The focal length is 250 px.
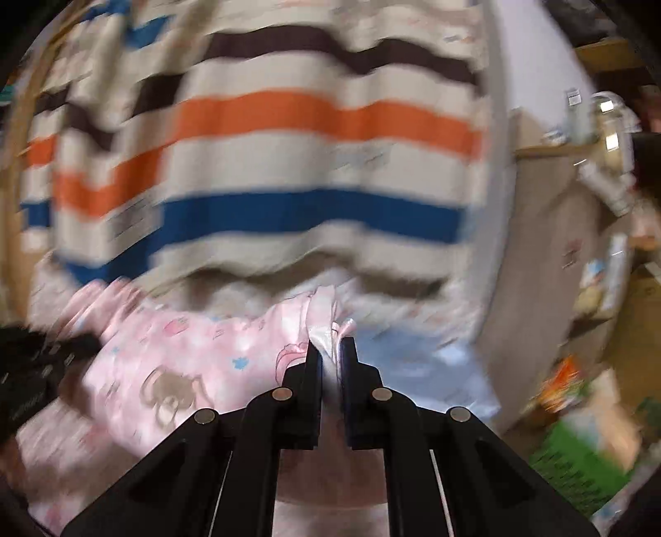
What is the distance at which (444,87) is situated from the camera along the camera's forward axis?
0.901 feet

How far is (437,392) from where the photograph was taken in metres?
0.281

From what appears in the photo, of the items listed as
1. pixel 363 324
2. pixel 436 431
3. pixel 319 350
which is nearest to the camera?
pixel 436 431

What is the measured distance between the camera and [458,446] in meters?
0.051

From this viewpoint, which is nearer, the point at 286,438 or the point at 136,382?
the point at 286,438

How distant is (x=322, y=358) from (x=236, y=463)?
2.38 inches

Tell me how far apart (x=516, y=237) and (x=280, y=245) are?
40.9cm

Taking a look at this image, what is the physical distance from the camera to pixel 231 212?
31.6 cm

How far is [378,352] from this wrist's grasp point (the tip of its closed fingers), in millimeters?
214

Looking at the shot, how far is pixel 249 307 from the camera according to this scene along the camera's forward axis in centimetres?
42.3

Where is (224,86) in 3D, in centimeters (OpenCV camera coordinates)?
(-14.6, -26.2, 25.1)

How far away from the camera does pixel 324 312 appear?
123 millimetres

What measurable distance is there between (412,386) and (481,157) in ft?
1.167

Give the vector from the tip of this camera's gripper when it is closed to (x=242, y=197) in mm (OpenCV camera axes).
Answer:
(-117, -142, 179)

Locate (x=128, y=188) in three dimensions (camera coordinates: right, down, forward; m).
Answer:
(-0.312, -0.138, 0.281)

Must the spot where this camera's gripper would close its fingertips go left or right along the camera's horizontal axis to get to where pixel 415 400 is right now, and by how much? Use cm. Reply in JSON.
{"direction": "right", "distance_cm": 9.8}

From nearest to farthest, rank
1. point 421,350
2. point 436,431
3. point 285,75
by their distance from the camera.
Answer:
point 436,431, point 285,75, point 421,350

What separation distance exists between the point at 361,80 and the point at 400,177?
0.632 feet

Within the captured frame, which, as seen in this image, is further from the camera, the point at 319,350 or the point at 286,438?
the point at 319,350

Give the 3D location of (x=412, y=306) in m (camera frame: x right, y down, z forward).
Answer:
(0.150, 0.053, 0.453)

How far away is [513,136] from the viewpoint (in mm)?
345

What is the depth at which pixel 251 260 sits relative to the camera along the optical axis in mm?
332

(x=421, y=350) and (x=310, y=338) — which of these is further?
(x=421, y=350)

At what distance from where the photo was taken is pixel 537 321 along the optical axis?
0.306 metres

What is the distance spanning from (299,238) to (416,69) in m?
0.318

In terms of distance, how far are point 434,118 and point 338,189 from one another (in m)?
0.195

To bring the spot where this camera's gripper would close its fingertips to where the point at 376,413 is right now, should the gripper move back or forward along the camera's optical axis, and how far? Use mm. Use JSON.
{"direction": "back", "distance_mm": 58}
